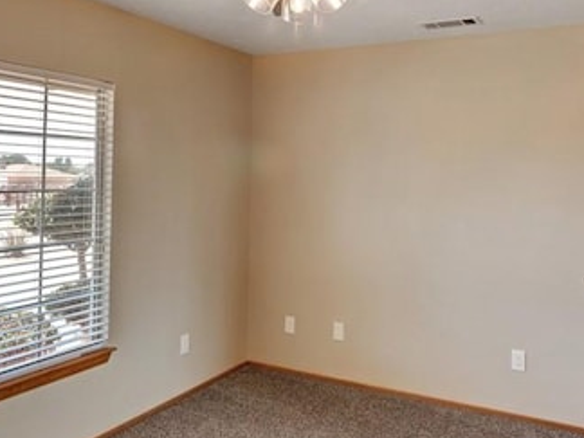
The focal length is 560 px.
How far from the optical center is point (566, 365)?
335cm

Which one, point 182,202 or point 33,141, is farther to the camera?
point 182,202

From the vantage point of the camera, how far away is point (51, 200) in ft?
9.20

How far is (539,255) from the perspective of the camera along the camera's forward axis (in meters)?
3.36

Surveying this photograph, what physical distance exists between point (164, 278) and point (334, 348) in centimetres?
133

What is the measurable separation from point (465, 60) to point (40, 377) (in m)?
2.98

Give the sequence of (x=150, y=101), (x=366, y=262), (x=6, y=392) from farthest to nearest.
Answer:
1. (x=366, y=262)
2. (x=150, y=101)
3. (x=6, y=392)

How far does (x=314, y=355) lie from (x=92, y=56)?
2.53 m

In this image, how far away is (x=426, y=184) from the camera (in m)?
3.65

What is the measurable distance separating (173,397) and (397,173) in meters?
2.03

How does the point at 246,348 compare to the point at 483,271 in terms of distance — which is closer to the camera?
the point at 483,271

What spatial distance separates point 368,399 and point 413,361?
15.1 inches

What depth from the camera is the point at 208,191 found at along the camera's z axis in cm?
383

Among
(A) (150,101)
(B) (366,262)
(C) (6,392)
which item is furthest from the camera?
(B) (366,262)

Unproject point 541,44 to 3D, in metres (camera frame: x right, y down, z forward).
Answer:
(1.49, -1.05, 3.24)

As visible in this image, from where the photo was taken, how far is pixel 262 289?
4.30 metres

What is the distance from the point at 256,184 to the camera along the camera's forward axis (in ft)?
13.9

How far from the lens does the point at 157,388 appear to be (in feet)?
11.5

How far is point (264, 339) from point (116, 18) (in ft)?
8.25

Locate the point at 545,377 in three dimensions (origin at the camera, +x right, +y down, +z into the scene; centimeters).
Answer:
(150, 93, 340)

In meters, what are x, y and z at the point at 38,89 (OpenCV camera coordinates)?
(-1.23, -0.63, 2.67)

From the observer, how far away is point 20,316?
8.87ft

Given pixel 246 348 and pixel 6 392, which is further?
pixel 246 348
